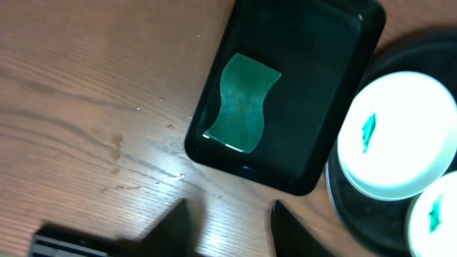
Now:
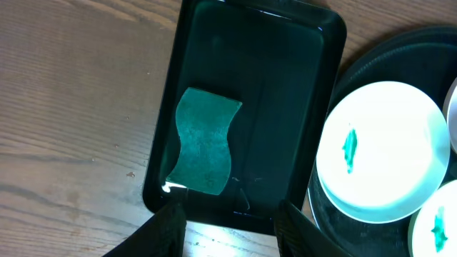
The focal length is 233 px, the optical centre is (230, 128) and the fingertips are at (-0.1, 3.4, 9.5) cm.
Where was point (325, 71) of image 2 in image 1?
[358, 56]
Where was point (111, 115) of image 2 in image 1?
[160, 70]
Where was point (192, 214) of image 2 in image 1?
[225, 166]
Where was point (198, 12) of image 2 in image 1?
out of view
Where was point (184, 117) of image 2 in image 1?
[229, 79]
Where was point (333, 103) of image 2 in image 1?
[362, 85]
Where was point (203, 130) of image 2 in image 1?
[244, 93]
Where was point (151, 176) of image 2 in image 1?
[192, 128]
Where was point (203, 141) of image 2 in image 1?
[243, 103]
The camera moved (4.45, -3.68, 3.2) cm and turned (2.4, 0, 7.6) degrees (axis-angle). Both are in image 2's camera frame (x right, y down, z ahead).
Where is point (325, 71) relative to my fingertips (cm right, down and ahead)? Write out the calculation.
In image 1: (358, 56)
Lens distortion: small, but the shift is too small to rely on once the turn is undone
Depth ≈ 29.4 cm
Right of the camera ≈ 12.1 cm
Down from the camera ≈ -7.3 cm
Offset = (right, down, depth) - fingertips = (12.1, -7.3, 29.4) - (-0.1, 3.4, 9.5) = (12.2, -10.7, 19.9) cm
Between the fingers? no
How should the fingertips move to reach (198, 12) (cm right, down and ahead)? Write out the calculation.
In image 1: out of view, so can't triangulate
Depth ≈ 28.2 cm
Right of the camera ≈ -3.9 cm
Down from the camera ≈ -14.2 cm
Offset = (right, down, depth) - fingertips = (-3.9, -14.2, 28.2) - (-0.1, 3.4, 9.5) = (-3.8, -17.6, 18.7) cm
Between the fingers? no
